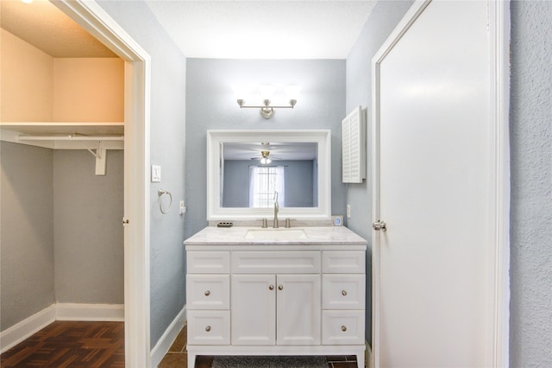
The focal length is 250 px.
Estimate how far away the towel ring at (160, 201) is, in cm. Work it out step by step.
Edge pixels: (162, 190), (164, 214)
True size: about 17.1 cm
Size in pixels = sqrt((164 - 162)^2 + (214 - 190)^2) = 24 px
Depth = focal length * true size / size in pixels = 250 * 17.1 / 24 = 178.1 cm
